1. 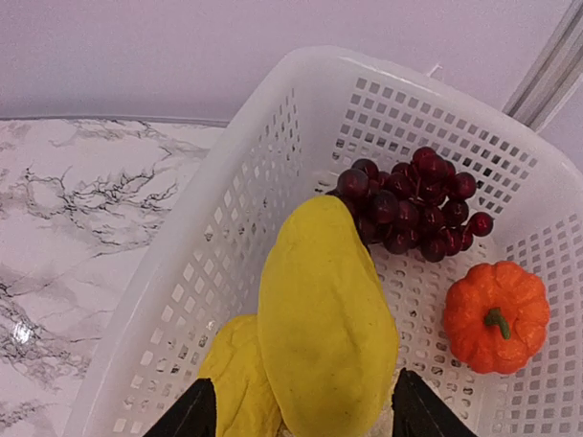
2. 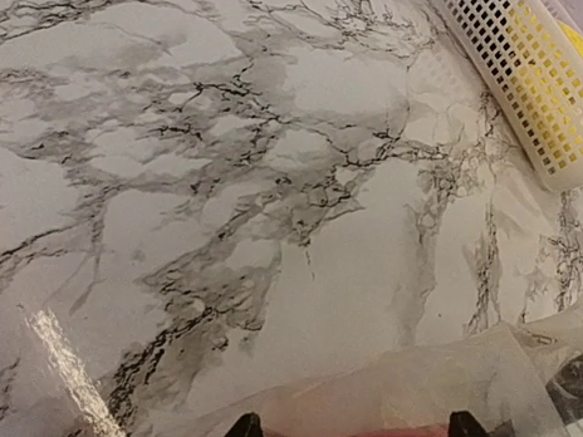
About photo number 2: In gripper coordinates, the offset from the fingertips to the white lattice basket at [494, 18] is 139 millimeters to the right, 107 millimeters up and 360 millimeters forward.
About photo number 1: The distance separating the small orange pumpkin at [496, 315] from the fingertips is 143 millimeters.
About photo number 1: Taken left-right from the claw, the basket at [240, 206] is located 31 millimeters to the left.
